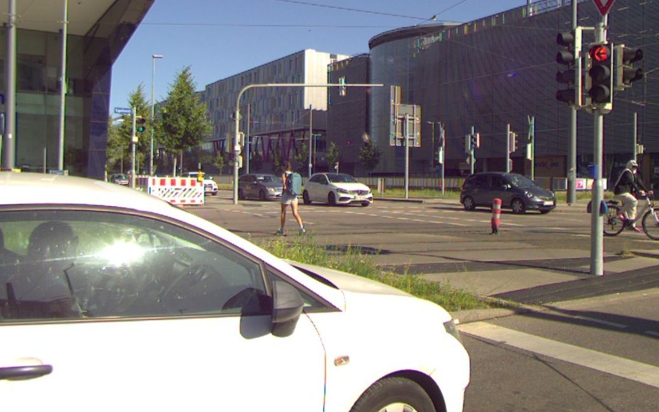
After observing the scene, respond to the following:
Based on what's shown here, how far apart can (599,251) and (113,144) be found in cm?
4806

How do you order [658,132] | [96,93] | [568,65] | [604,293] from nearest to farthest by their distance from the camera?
[604,293] < [568,65] < [96,93] < [658,132]

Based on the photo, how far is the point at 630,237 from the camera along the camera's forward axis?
45.9 feet

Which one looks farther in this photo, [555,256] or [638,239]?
[638,239]

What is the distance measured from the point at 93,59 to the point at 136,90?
14.1 metres

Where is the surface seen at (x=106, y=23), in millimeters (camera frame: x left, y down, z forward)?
(11331, -8912, 30688)

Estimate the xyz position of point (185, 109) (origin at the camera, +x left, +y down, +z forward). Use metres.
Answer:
(8.47, -5.46, 36.03)

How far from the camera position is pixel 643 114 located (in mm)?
68252

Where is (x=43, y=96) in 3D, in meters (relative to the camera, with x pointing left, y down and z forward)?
(15.01, -5.53, 31.74)

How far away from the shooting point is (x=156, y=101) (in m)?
35.2

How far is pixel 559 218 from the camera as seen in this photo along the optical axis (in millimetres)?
19678

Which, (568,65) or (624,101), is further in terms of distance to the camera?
(624,101)

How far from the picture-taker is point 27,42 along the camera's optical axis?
31435 mm

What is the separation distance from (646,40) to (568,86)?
67.2 m

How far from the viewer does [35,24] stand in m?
30.9

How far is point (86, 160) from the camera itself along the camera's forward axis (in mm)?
31276

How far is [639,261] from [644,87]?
65631mm

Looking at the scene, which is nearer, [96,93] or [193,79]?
[96,93]

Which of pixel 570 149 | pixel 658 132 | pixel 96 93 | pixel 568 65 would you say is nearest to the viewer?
pixel 568 65

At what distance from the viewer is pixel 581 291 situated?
773cm

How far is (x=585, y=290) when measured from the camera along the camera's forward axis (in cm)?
781

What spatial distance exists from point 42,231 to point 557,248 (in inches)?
422

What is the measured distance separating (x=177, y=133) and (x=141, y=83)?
427 inches
